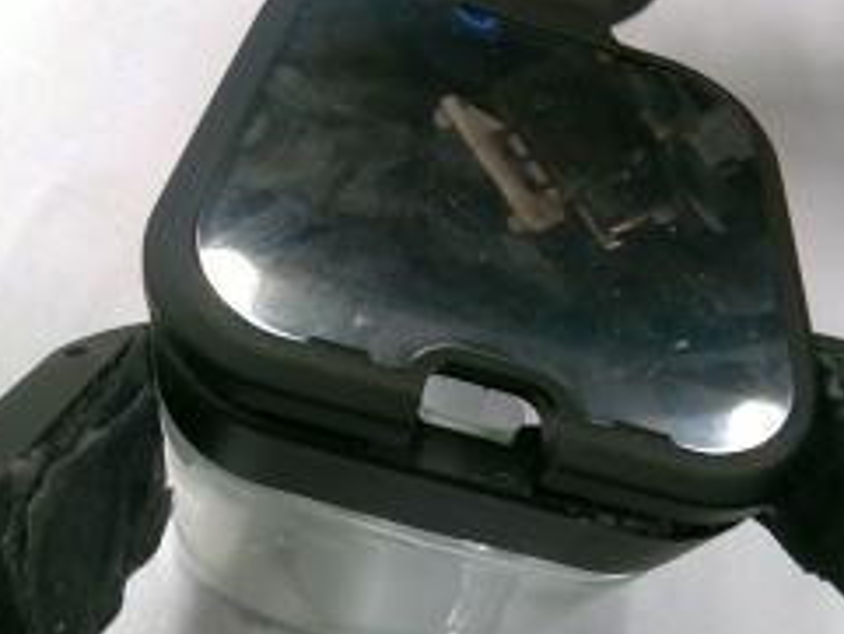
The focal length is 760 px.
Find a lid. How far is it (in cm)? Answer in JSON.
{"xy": [471, 204], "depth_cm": 7.7}
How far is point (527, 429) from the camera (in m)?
0.070
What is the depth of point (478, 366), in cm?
6.8
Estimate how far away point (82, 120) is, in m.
0.199
